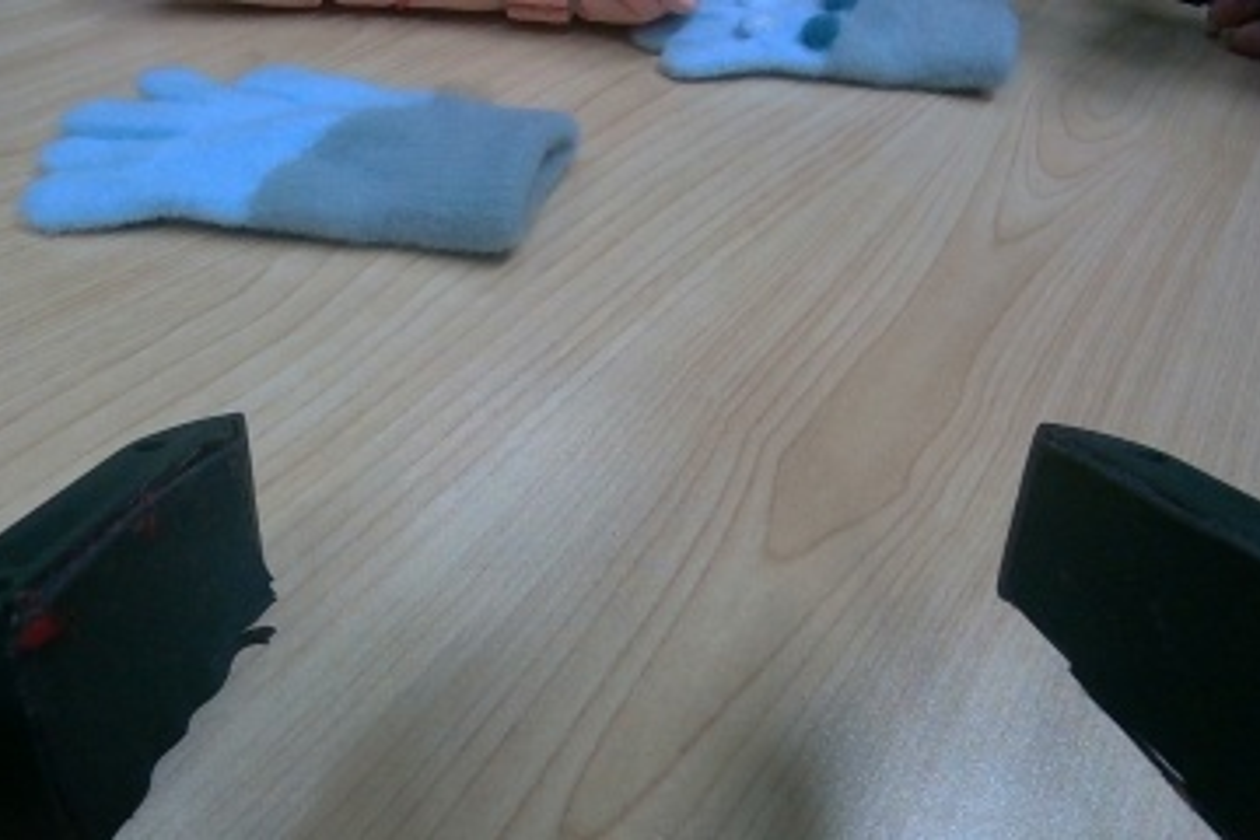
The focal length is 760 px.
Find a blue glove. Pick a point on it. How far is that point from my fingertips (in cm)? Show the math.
Where the fingertips would meet: pixel (629, 464), depth ≈ 11.2 cm
Blue glove: pixel (299, 152), depth ≈ 18.7 cm
Forward = object depth − fingertip depth = 18.7 − 11.2 = 7.5 cm
Right of the fingertips ≈ -7.4 cm
Down from the fingertips ≈ -7.3 cm
Total distance = √(forward² + right² + down²) = √(7.5² + (-7.4)² + (-7.3)²) = 12.8 cm
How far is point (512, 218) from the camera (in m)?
0.176
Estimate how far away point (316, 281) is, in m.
0.174
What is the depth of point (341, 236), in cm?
18.1
